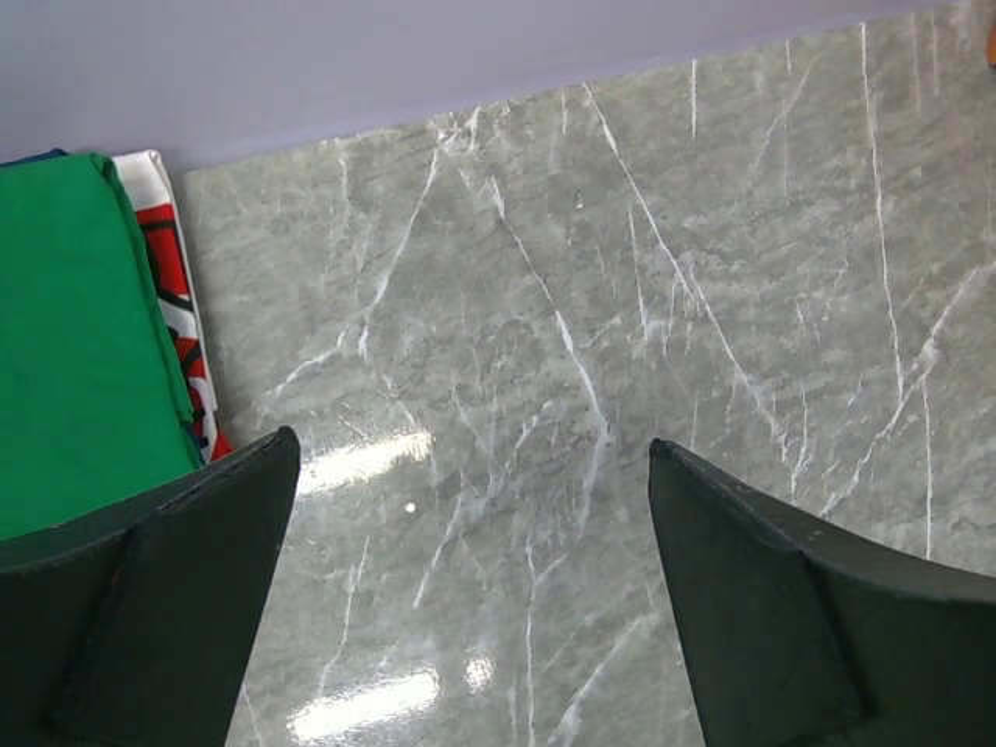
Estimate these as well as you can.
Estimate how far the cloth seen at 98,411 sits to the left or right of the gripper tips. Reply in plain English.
8.4 inches left to line up with the cloth seen at 98,411.
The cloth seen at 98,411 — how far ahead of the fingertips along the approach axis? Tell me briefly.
Around 4.4 inches forward.
